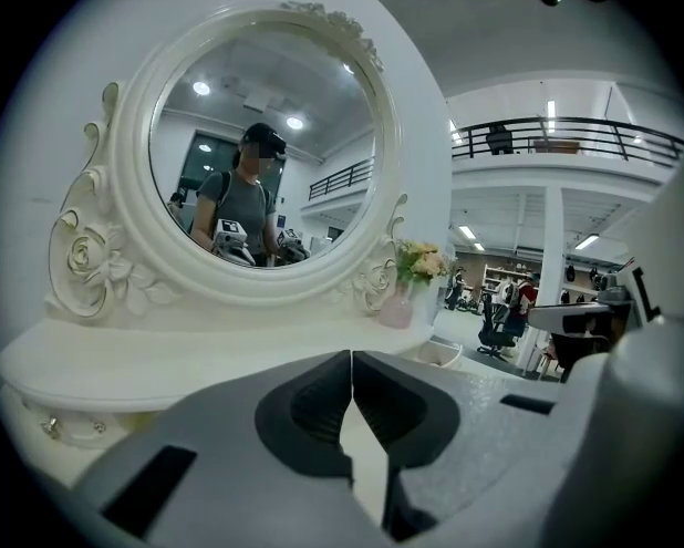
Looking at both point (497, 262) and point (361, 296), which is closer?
point (361, 296)

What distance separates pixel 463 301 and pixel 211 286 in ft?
17.161

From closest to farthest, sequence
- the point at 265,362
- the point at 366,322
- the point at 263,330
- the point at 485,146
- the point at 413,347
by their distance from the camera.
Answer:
1. the point at 265,362
2. the point at 263,330
3. the point at 413,347
4. the point at 366,322
5. the point at 485,146

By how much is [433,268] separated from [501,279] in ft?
17.126

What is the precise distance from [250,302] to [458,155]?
3.554 meters

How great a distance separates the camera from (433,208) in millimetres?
589

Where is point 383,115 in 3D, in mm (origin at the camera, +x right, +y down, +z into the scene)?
(103, -409, 323)

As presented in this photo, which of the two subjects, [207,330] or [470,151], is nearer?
[207,330]

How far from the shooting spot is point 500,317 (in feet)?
7.446

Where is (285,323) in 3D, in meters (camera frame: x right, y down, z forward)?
(-0.095, 0.084, 0.267)

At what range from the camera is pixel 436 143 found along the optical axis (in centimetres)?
55.5

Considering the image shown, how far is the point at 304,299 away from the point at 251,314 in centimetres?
8.9

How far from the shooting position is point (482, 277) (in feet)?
12.301

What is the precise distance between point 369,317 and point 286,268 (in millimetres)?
231

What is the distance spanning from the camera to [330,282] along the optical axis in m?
0.293

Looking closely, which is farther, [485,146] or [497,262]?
[497,262]

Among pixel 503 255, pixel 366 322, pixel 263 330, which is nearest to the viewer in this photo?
pixel 263 330

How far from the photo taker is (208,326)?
0.194 meters

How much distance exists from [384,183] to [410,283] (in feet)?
0.964

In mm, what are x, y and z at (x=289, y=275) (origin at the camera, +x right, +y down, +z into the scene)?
(-80, 2, 250)

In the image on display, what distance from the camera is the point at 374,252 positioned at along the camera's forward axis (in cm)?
36.1

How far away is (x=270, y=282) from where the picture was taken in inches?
9.07

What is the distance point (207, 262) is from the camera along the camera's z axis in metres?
0.176
